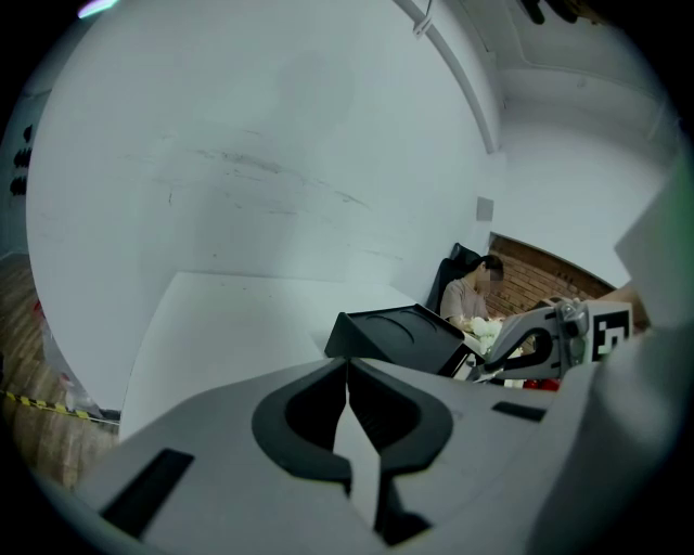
depth from camera for the container at (x=393, y=334)
(Unit: mm) Tell me briefly. Estimated at 240 mm.
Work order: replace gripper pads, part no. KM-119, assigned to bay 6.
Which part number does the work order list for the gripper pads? The work order lists part number KM-119.
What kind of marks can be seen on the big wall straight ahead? The wall has dark scuffs and scratches running across it.
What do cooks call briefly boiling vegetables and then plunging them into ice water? Blanching
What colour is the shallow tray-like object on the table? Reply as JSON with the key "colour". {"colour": "black"}
What's the camera depth reading for pixel (x=426, y=177)? (Unit: mm) Tell me briefly. Approximately 663 mm.
Is the camera more than 600 mm away from pixel (x=316, y=351)? Yes or no? no
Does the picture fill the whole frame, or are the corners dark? The corners are dark, as the wide-angle view is roughly circular.
